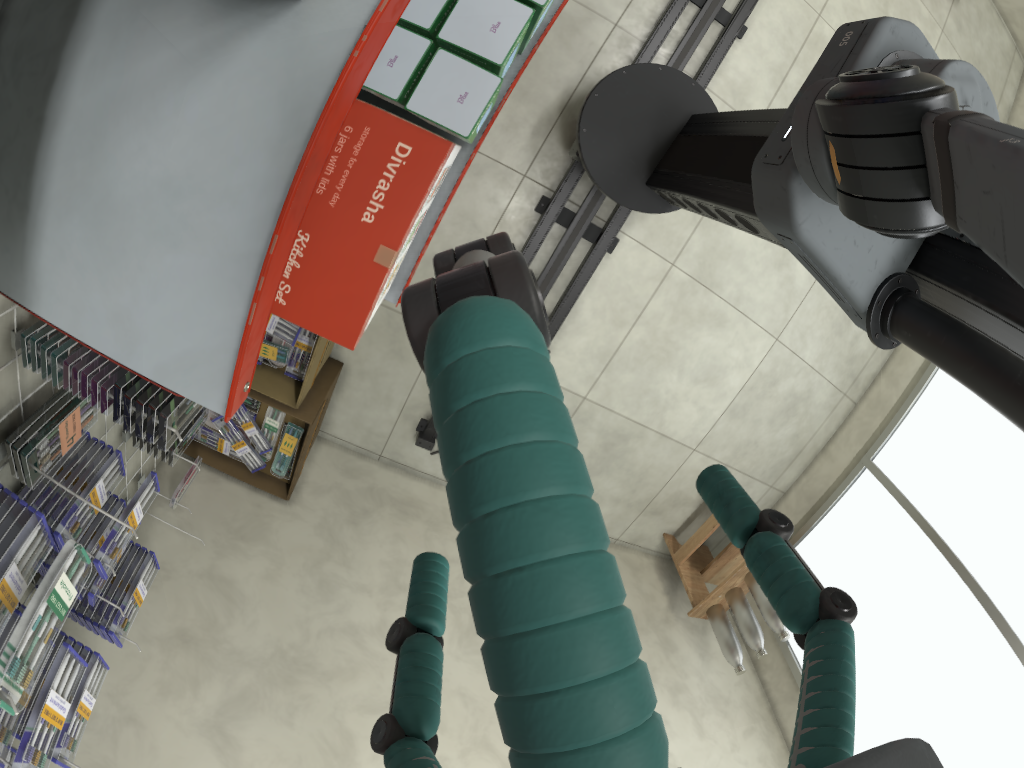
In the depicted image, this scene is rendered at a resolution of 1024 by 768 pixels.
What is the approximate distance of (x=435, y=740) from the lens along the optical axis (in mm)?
119

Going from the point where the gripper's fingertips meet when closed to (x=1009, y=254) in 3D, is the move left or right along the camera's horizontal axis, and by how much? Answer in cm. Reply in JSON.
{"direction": "right", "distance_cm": 20.2}

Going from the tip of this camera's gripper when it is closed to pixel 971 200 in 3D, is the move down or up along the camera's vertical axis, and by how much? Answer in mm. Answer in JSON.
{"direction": "up", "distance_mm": 117}

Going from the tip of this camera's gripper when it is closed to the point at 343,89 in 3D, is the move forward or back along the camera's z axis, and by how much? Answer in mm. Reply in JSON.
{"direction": "forward", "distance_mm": 87}

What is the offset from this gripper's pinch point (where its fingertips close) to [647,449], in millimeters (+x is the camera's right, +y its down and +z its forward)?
(561, 251, 1753)

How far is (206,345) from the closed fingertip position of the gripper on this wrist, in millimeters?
313

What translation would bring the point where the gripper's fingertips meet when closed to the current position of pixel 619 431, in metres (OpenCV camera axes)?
(0.423, 0.166, 1.696)

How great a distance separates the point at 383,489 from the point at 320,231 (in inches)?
55.85

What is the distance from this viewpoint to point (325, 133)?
0.915 feet

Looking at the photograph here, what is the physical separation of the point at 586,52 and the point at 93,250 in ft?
4.68

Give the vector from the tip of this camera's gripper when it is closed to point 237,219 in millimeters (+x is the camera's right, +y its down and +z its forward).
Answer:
(-213, -146, 113)

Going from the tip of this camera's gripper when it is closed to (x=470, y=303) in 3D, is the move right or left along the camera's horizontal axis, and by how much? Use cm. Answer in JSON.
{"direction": "left", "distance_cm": 1.9}

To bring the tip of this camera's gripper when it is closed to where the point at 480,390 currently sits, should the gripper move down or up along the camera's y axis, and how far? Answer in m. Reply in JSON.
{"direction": "up", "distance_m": 0.026}

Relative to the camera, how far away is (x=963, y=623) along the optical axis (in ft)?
3.26

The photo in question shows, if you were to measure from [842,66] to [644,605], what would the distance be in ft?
6.78

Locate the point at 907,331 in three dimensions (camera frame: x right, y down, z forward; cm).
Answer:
(39.7, -5.3, 35.3)

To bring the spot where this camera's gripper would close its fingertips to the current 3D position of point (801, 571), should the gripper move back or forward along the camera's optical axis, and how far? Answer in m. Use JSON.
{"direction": "back", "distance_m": 0.053}

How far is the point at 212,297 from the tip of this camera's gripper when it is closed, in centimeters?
29.9

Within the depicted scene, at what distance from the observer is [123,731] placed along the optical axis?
567 mm

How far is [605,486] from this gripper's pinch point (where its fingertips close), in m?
1.92
